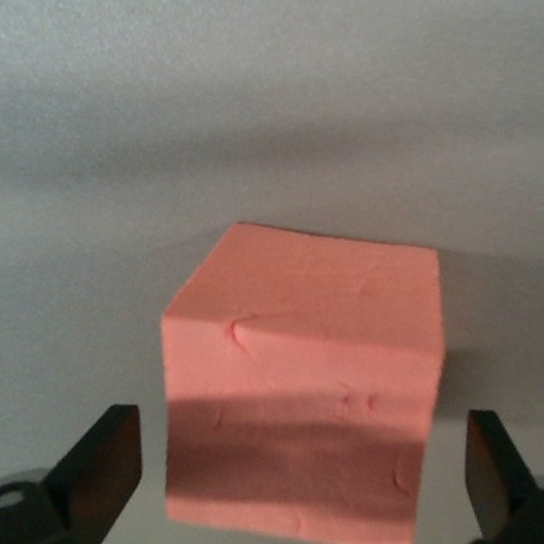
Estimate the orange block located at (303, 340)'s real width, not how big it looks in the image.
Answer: It measures about 58 millimetres.
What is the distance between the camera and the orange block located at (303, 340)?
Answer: Roughly 114 millimetres from the viewpoint.
